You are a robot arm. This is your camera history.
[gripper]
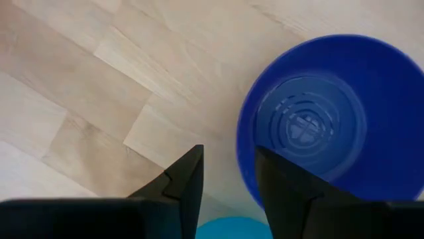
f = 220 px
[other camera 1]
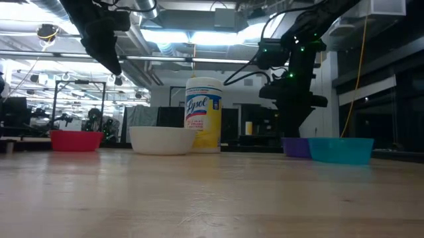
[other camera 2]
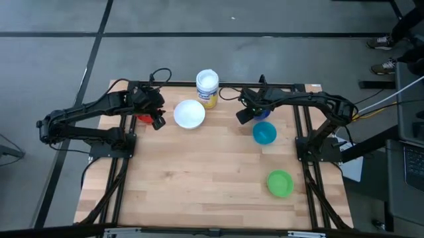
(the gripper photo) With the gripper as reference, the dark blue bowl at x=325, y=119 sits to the right.
